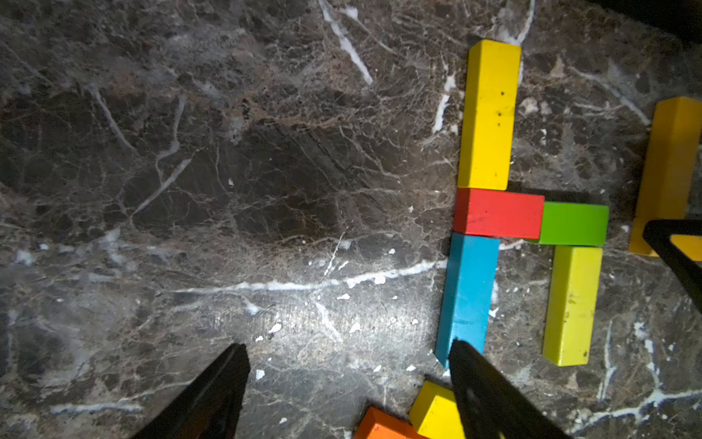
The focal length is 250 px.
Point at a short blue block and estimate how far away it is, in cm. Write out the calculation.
Pixel: (471, 269)
Edge pixels: (443, 298), (490, 305)
Size in pixels = √((490 - 443)² + (305 - 298)²) = 48 px
Actual size ≈ 3.2 cm
Distance = focal length · actual size / size in pixels = 250 · 3.2 / 48 = 16.7 cm
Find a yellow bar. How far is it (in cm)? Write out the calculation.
Pixel: (493, 58)
Edge pixels: (464, 112), (513, 117)
Size in pixels = √((513 - 464)² + (117 - 112)²) = 49 px
Actual size ≈ 3.2 cm
Distance = focal length · actual size / size in pixels = 250 · 3.2 / 49 = 16.3 cm
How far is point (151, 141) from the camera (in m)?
0.143
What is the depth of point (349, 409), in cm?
17.8
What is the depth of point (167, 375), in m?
0.154
